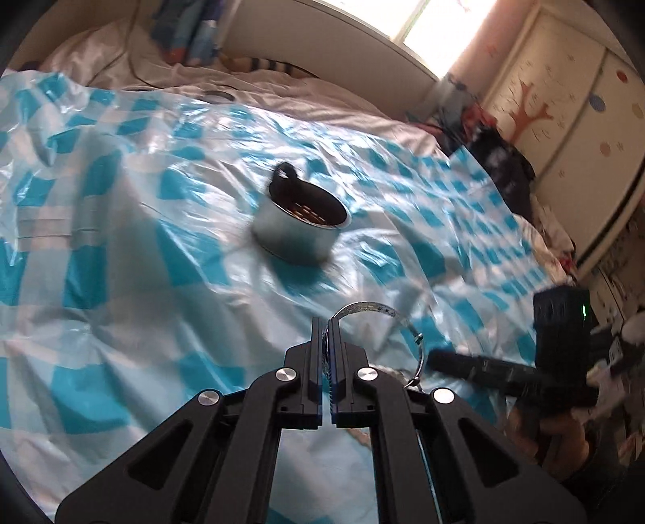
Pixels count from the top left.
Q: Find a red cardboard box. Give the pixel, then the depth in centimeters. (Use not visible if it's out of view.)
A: not visible
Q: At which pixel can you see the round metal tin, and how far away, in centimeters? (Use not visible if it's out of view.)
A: x=300, y=227, 23 cm
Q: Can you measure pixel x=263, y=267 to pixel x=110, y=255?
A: 14 cm.
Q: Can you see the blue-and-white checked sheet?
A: Yep.
